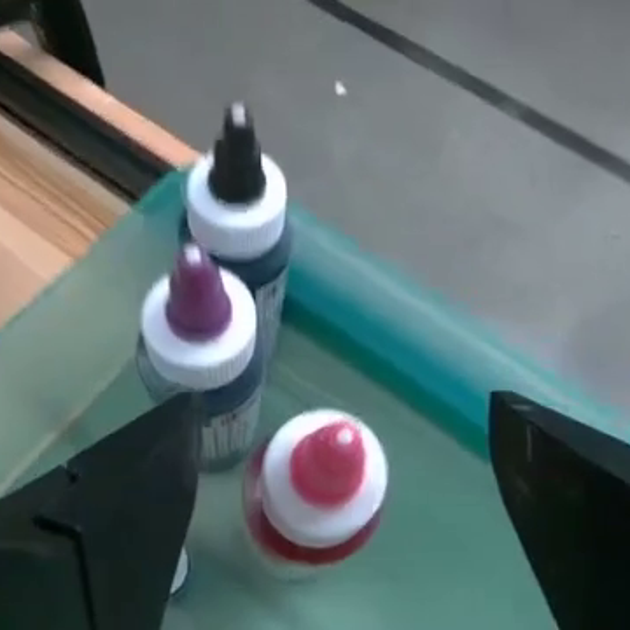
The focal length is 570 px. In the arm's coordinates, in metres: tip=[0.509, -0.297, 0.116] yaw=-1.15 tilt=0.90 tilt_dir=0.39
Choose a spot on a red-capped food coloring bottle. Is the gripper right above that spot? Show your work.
Red-capped food coloring bottle: at (314, 489)
Where the gripper would land: (353, 414)
Gap right in the image ≈ -0.007 m
Gap up in the image ≈ -0.011 m
Image right, in the arm's axes = (cos(yaw), sin(yaw)) = (cos(-1.15), sin(-1.15)) = (0.408, -0.913)
Image up, in the arm's axes = (-sin(yaw), cos(yaw)) = (0.913, 0.408)
Move = gap right * image right + gap up * image up = -0.007 * (0.408, -0.913) + (-0.011) * (0.913, 0.408) = (-0.013, 0.002) m
New position = tip + move = (0.509, -0.297) + (-0.013, 0.002) = (0.496, -0.295) m
Distance to move = sqrt((-0.013)^2 + 0.002^2) = 0.013 m
Lined up (within 0.02 m)? 0.013 < 0.02, so yes
